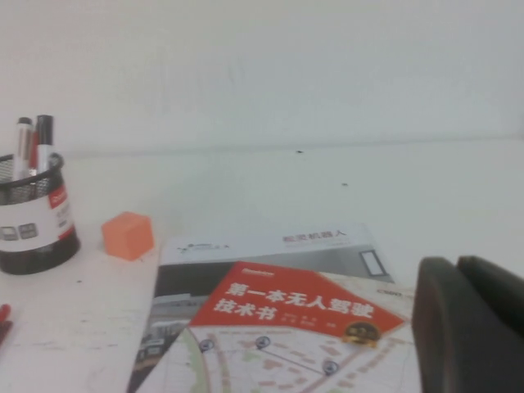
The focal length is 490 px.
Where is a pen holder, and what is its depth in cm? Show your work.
Pixel: (38, 239)
Endpoints: (40, 173), (40, 271)
Size in pixels = 271 - 173 = 98 px
True size: about 10.1 cm
Distance = focal length * true size / size in pixels = 490 * 10.1 / 98 = 50.5 cm
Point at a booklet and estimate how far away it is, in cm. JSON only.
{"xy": [277, 327], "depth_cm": 36.9}
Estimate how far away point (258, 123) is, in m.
0.78
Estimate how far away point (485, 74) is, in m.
0.74
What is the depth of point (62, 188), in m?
0.51
